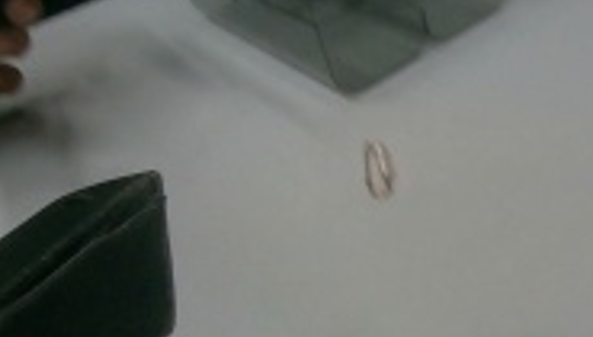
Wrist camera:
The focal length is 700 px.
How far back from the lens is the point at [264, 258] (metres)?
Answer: 0.282 m
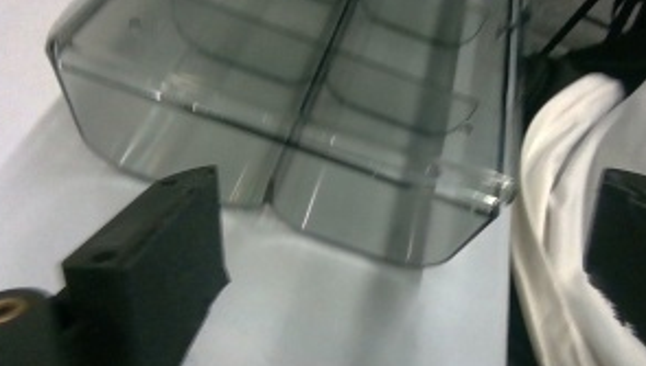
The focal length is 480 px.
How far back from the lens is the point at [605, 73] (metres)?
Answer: 0.338 m
